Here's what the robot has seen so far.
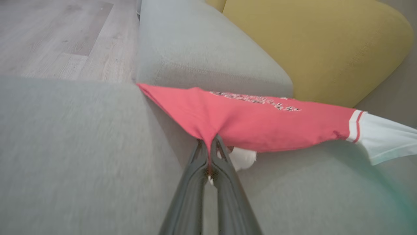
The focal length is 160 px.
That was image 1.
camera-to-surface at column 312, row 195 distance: 7in
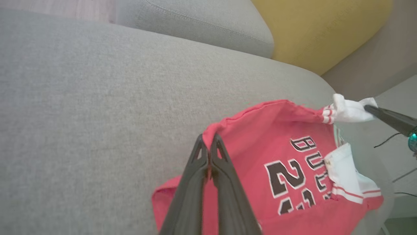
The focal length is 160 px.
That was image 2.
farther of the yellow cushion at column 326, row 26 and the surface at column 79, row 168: the yellow cushion at column 326, row 26
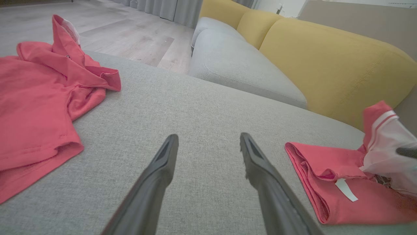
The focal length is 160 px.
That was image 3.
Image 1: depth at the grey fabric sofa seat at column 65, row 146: 6in
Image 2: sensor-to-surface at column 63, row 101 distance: 6in
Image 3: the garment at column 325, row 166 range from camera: 10in
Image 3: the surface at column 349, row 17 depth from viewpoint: 40in
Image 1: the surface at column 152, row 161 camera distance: 6in
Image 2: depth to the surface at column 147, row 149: 7in
